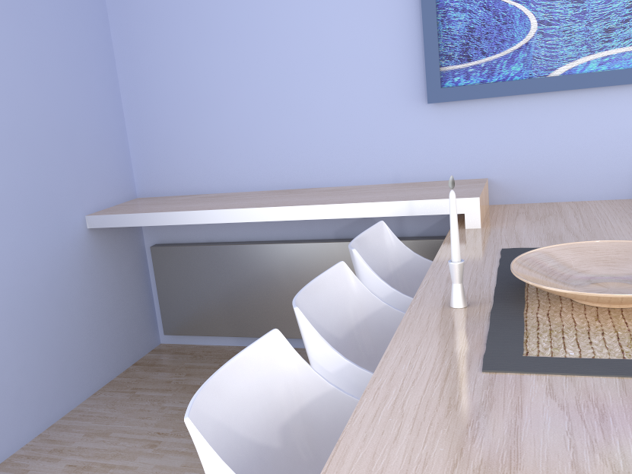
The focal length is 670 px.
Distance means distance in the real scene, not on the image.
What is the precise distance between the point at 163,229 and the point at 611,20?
2.32 metres

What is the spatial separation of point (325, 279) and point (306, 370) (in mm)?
498

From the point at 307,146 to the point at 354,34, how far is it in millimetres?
557

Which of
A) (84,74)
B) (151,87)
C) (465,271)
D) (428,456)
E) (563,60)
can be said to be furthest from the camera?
(151,87)

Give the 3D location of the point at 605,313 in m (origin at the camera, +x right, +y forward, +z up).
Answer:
(0.69, 1.64, -0.18)

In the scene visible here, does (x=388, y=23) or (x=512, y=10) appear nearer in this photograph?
(x=512, y=10)

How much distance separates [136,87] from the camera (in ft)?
11.3

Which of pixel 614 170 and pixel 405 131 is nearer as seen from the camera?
pixel 614 170

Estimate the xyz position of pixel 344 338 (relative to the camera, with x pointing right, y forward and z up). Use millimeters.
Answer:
(84, 2039, -308)

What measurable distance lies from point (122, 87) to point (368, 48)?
132 centimetres

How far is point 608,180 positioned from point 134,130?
230 centimetres

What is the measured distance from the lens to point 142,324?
143 inches

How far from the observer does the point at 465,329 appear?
1.63 m

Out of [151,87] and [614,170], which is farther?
[151,87]

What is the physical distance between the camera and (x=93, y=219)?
3.18m

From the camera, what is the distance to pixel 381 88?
308 cm

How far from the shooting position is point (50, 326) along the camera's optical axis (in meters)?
2.94

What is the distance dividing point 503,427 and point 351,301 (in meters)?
0.94

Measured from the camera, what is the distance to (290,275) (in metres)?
3.35

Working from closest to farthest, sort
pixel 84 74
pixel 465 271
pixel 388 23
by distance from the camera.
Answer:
pixel 465 271, pixel 388 23, pixel 84 74

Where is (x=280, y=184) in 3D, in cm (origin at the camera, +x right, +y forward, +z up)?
(-18, 334, 26)

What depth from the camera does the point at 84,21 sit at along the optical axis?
10.6 feet

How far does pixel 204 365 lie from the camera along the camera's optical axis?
11.2ft
